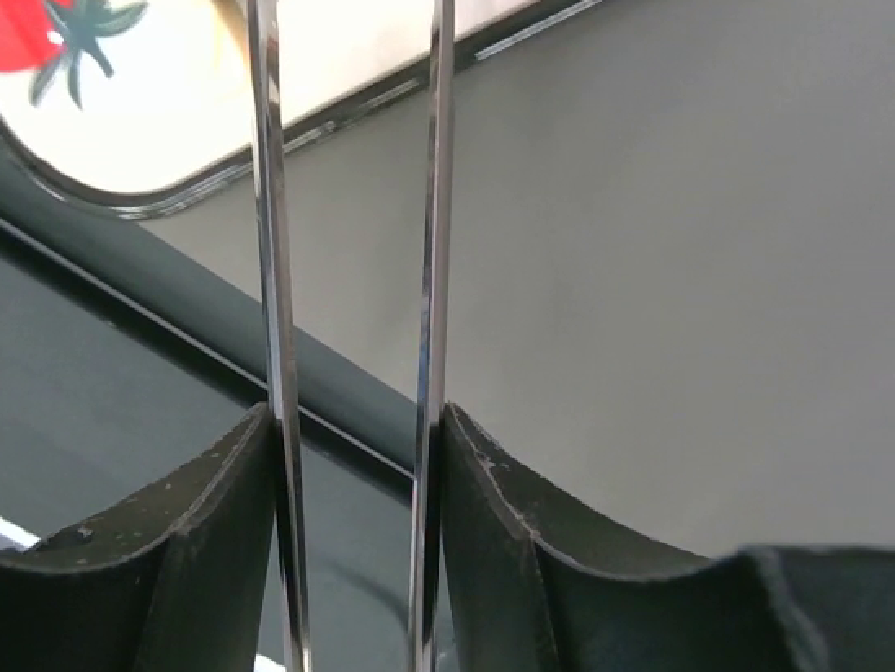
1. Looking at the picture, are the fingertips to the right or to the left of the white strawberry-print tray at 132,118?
right
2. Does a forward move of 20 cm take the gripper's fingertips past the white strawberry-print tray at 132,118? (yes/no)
yes
